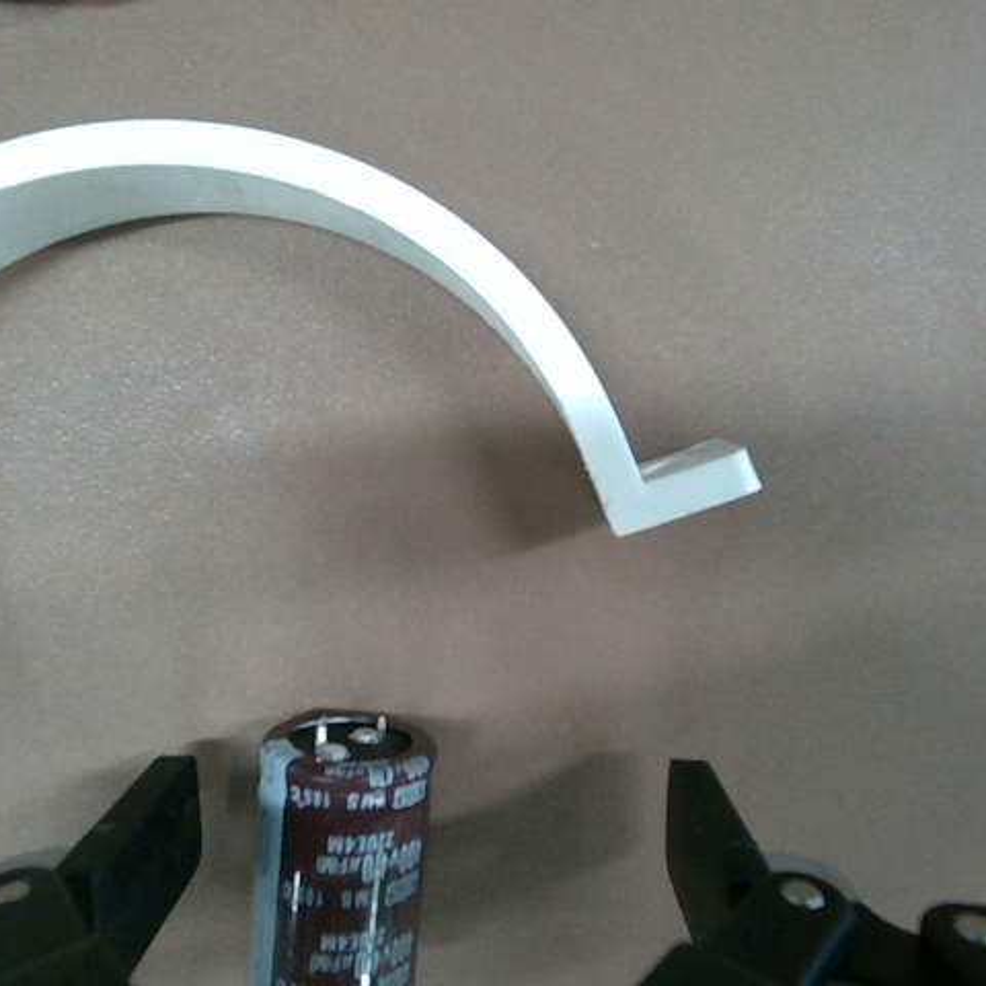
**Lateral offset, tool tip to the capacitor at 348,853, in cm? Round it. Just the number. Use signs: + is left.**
1

